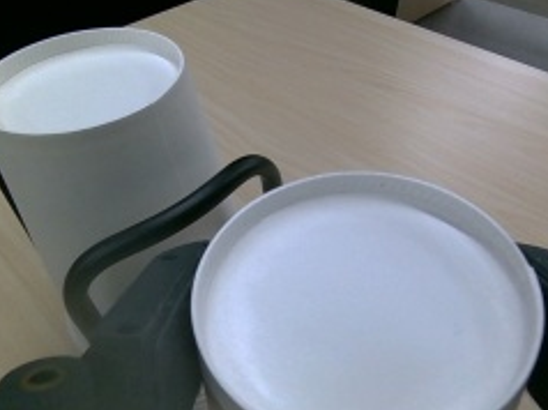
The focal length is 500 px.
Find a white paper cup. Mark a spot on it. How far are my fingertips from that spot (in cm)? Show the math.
Where the fingertips would meet: at (353, 284), depth ≈ 11.2 cm
White paper cup: at (86, 107), depth ≈ 12.0 cm
Ahead = object depth - fingertip depth = 12.0 - 11.2 = 0.8 cm
Right of the fingertips ≈ -6.4 cm
Down from the fingertips ≈ -4.2 cm
Total distance = √(ahead² + right² + down²) = √(0.8² + (-6.4)² + (-4.2)²) = 7.7 cm
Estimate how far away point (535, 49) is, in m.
1.745
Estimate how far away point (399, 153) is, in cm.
34.6
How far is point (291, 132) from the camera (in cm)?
36.7
